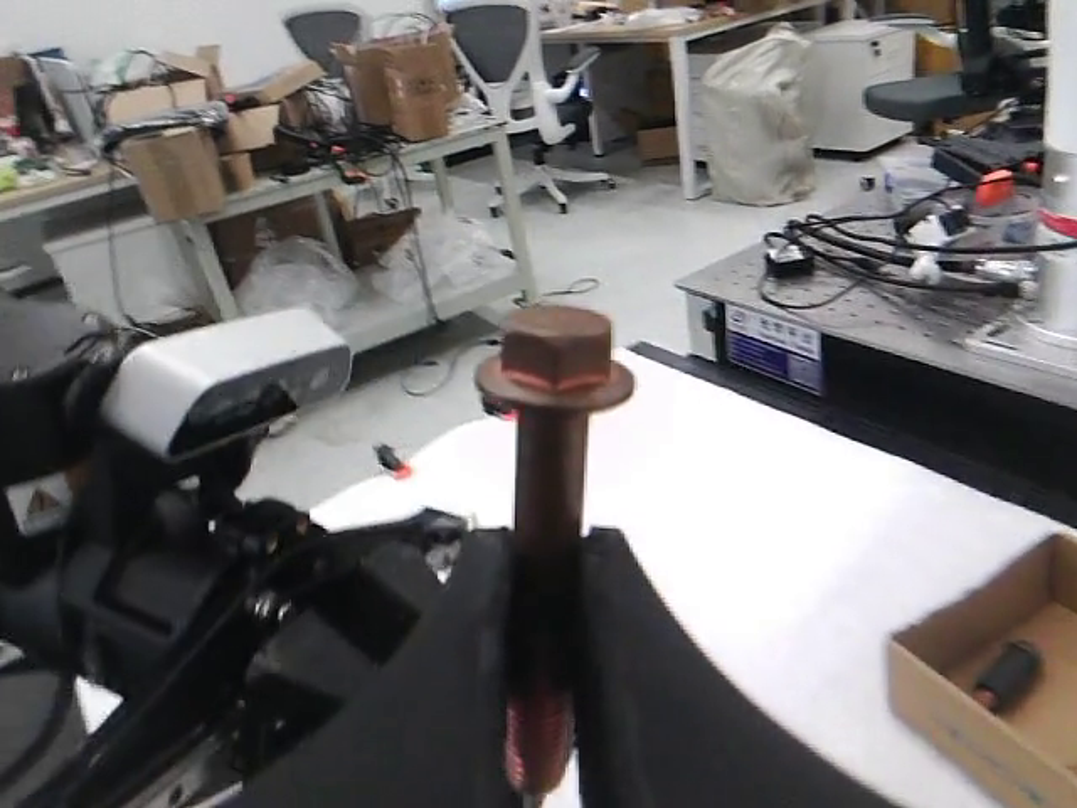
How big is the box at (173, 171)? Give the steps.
Real span ≈ 21.0 cm
Edge pixels: (164, 131), (185, 218)
Apparent span = √((185 − 164)² + (218 − 131)²) = 89 px
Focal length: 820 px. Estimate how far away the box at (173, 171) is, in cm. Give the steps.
Distance = focal length × real span ÷ apparent span = 820 × 21.0 ÷ 89 = 193.5 cm
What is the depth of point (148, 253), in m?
2.589
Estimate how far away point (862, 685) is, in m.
0.487
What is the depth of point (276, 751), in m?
0.193
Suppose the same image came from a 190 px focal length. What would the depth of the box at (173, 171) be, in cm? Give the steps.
Distance = focal length × real span ÷ apparent span = 190 × 21.0 ÷ 89 = 44.8 cm
